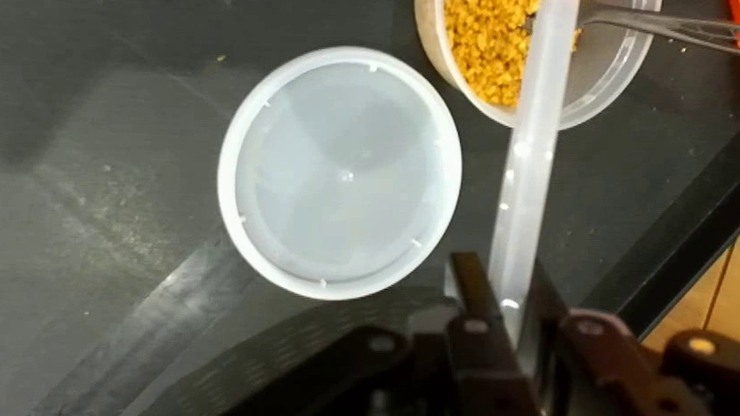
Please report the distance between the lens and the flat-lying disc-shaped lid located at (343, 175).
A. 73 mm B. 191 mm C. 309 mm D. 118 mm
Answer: C
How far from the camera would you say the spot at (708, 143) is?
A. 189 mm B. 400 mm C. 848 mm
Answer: B
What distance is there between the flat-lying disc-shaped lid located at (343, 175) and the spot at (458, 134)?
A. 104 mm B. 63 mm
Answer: B
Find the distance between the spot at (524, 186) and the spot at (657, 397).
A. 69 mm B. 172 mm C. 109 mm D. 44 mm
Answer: A
